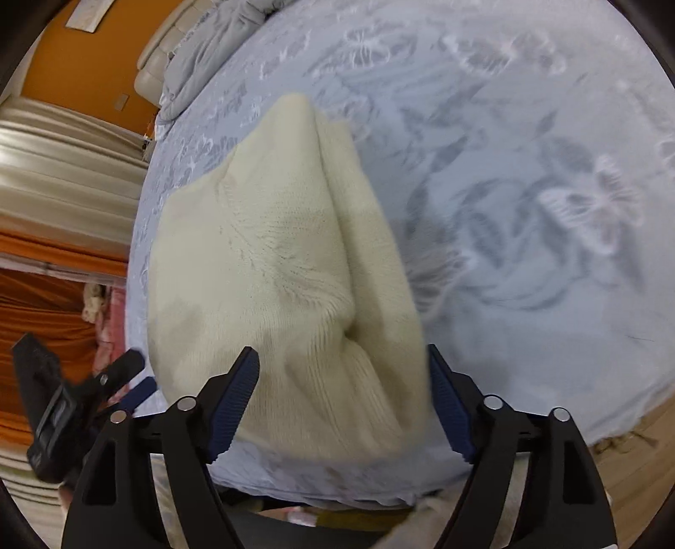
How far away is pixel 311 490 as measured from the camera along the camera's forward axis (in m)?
0.175

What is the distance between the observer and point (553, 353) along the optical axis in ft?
0.315

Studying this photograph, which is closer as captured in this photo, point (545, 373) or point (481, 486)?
point (481, 486)

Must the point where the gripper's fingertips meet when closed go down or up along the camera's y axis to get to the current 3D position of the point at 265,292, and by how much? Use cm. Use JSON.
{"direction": "up", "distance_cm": 3.2}

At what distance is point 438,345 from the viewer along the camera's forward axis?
13.5cm

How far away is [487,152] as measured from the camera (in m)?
0.132

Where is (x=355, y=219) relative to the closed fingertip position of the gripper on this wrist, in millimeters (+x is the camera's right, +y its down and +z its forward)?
(8, -71, 8)

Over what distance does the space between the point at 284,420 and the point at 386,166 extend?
17.6cm

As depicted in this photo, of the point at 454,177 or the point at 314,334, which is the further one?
the point at 454,177

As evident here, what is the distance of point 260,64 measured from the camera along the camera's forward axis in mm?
385

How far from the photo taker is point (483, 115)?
5.30 inches

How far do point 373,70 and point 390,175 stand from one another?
14.3cm

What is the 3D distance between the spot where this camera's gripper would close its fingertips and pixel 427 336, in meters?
0.050

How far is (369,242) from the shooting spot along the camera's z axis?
133 millimetres

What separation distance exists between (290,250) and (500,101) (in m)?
0.181

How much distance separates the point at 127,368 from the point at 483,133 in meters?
0.295

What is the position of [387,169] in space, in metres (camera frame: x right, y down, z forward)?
(0.035, -0.083, 0.173)

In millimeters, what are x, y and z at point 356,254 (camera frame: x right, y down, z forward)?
(9, -15, 133)

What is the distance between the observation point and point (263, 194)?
0.146 meters

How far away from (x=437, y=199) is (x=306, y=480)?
237 mm

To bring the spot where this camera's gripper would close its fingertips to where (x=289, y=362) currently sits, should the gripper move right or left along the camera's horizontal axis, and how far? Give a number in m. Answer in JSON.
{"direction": "left", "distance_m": 0.025}

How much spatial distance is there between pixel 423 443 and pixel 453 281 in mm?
95

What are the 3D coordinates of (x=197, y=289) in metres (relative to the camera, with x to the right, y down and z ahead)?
(-0.097, 0.003, 0.162)

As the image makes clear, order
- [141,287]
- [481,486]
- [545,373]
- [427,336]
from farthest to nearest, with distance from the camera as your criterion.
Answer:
[141,287] > [427,336] > [545,373] > [481,486]

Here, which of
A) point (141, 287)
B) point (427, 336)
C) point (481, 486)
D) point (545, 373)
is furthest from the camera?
point (141, 287)

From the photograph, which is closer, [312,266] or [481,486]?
[481,486]

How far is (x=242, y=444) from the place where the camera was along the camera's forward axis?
220 millimetres
